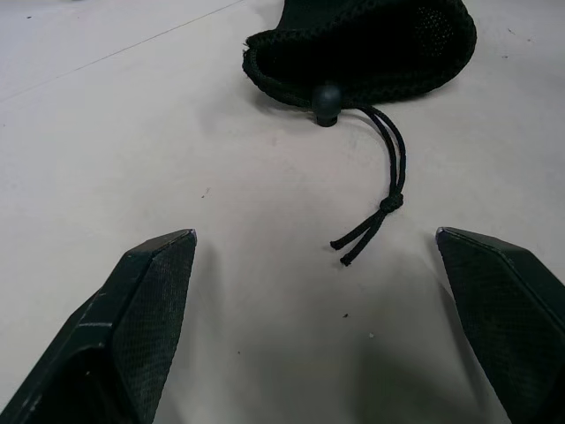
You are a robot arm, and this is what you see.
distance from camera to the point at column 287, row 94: 156 millimetres
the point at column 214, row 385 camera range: 93 millimetres
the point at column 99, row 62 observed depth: 245 millimetres
